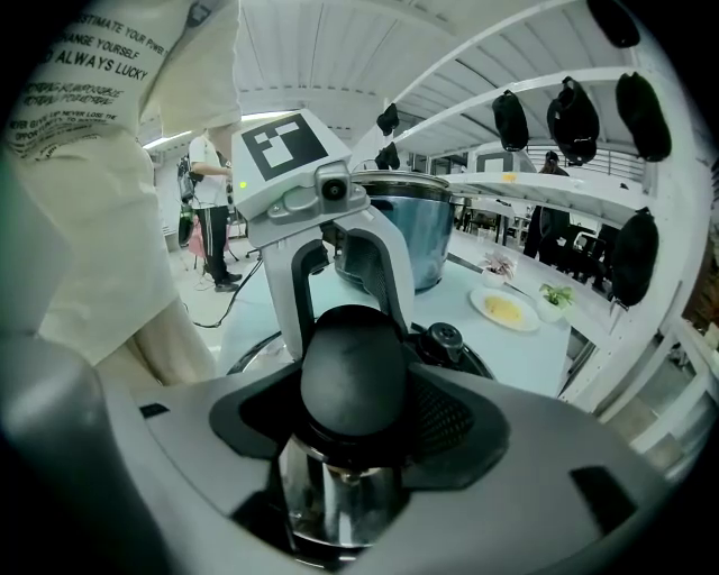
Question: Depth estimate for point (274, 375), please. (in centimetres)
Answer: 8.0

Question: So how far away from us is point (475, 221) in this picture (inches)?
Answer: 107.3

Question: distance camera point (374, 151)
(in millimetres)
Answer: 3948

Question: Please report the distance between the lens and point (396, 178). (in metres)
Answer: 0.227

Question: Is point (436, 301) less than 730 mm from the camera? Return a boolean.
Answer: true

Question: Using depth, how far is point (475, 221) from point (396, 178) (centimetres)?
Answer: 348.2

